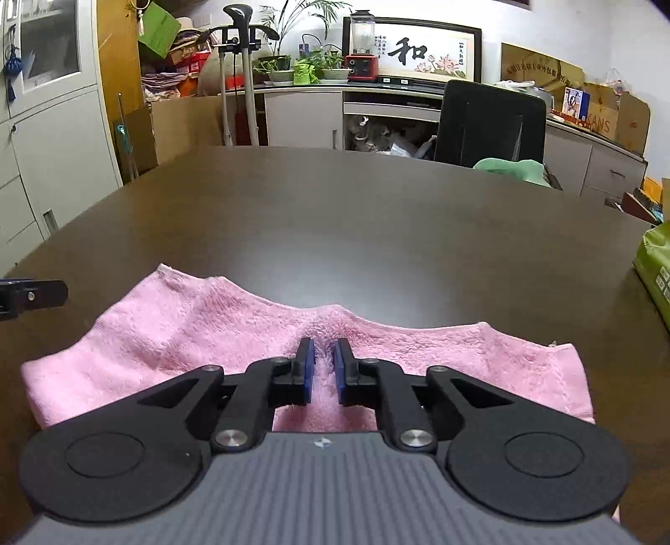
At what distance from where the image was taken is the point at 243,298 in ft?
0.680

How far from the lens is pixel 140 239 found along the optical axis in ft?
0.984

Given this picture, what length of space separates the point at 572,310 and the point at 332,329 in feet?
0.683

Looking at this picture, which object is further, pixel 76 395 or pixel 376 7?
pixel 376 7

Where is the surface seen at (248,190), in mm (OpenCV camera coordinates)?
(-99, -105, 384)

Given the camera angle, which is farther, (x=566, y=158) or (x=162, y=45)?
(x=162, y=45)

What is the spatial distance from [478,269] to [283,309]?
0.544 feet

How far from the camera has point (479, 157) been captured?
1074mm

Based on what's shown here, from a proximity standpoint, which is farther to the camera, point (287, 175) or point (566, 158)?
point (566, 158)

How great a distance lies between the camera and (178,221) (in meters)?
0.327

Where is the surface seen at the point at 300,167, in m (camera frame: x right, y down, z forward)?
(-0.038, -0.161, 0.455)

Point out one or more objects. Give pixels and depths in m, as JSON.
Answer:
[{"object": "framed calligraphy panel", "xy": [427, 53], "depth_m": 1.454}, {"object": "red blender", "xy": [362, 50], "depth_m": 1.435}, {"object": "low counter", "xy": [377, 109], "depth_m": 1.306}]

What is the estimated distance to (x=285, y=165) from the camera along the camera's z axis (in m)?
0.461

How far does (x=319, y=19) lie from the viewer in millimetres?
1458

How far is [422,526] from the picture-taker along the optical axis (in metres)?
0.036

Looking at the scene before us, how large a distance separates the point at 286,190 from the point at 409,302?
0.230m

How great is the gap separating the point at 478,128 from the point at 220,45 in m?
1.142

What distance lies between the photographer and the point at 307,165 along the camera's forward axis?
1.505 ft
